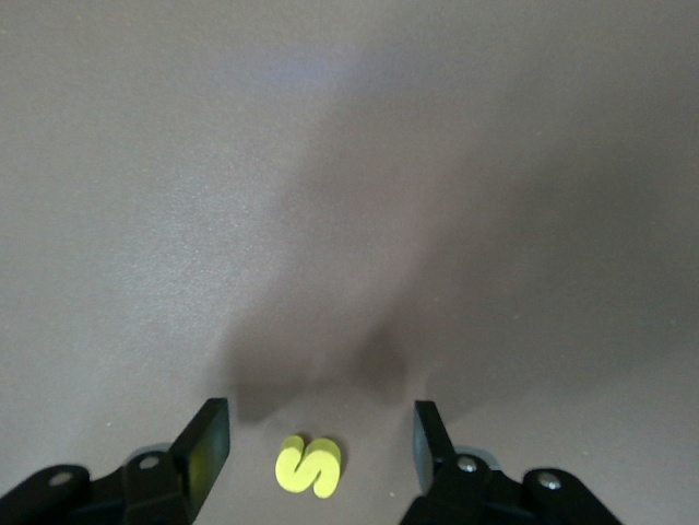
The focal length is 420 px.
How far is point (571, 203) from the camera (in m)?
0.146
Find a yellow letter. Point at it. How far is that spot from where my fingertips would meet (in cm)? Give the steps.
Where the fingertips would meet: at (324, 418), depth ~ 16.4 cm
Yellow letter: at (299, 470), depth ~ 15.7 cm
Ahead = object depth - fingertip depth = 15.7 - 16.4 = -0.7 cm
Right of the fingertips ~ -0.9 cm
Down from the fingertips ~ 1.7 cm
Straight-line distance = sqrt(ahead**2 + right**2 + down**2) = sqrt((-0.7)**2 + (-0.9)**2 + 1.7**2) = 2.0 cm
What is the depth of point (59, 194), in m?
0.153
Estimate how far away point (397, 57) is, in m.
0.140
